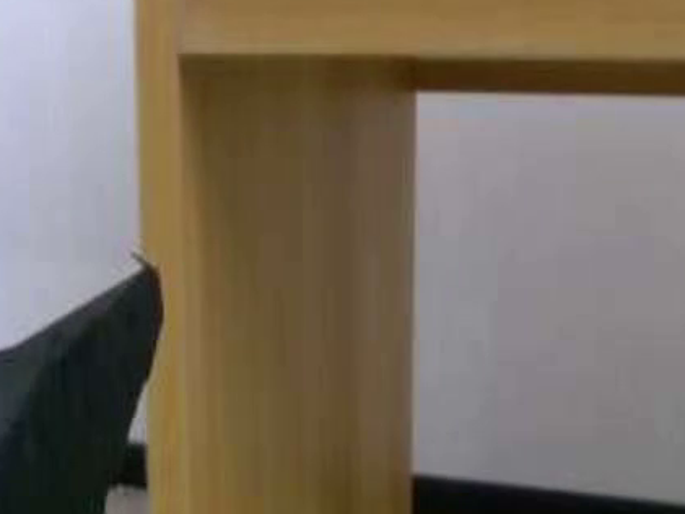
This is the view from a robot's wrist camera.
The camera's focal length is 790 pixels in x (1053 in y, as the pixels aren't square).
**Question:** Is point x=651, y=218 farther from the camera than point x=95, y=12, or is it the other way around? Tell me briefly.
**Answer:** I'd go with point x=95, y=12.

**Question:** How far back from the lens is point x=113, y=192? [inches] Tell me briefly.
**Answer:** Depth: 42.5 inches.

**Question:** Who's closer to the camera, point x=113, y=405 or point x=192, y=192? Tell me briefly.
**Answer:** The nearer one is point x=113, y=405.

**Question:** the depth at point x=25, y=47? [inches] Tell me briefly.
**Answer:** Roughly 43.2 inches from the viewpoint.

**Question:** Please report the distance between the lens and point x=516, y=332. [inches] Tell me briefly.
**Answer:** The camera is 36.9 inches from point x=516, y=332.

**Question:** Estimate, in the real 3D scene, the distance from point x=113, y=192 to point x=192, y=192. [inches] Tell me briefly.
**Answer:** Roughly 31.4 inches.

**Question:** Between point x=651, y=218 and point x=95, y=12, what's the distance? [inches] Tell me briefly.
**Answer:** Straight line: 28.3 inches.

